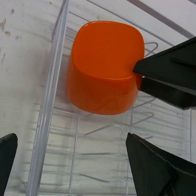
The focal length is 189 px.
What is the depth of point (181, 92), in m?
0.265
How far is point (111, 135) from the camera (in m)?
0.345
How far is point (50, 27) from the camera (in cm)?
31.1
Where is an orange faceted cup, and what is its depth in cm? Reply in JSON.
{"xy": [103, 67], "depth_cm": 20.2}
